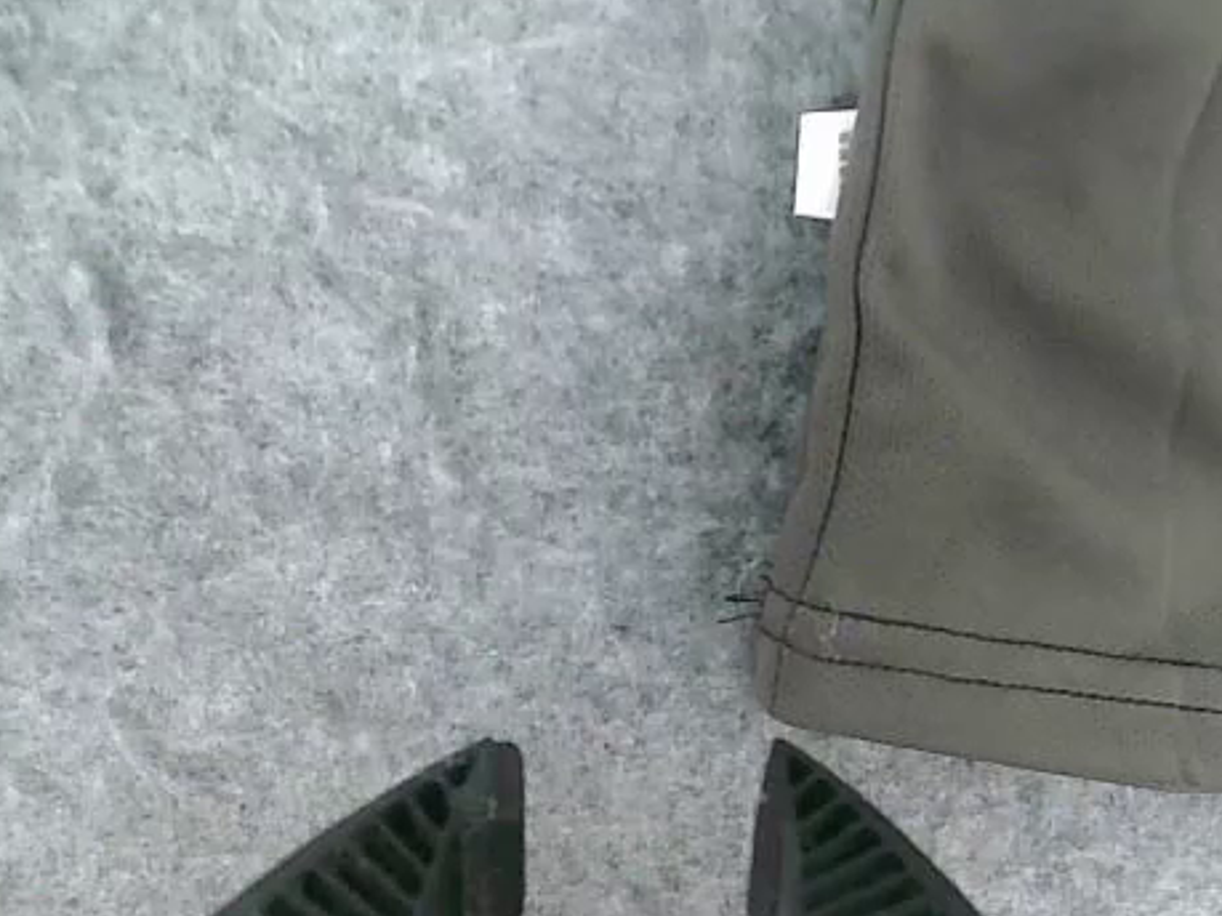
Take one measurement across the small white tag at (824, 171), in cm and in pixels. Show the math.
Actual size ≈ 1.5 cm
Edge pixels: (821, 219), (828, 113)
Apparent size = √((828 - 821)² + (219 - 113)²) = 106 px
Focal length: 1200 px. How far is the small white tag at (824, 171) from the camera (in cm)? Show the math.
Distance = focal length × actual size / apparent size = 1200 × 1.5 / 106 = 17.0 cm
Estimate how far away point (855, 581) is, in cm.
16.3
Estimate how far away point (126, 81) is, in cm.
17.1
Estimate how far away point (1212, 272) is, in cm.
17.0
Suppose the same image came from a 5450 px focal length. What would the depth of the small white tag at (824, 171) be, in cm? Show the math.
Distance = focal length × actual size / apparent size = 5450 × 1.5 / 106 = 77.1 cm
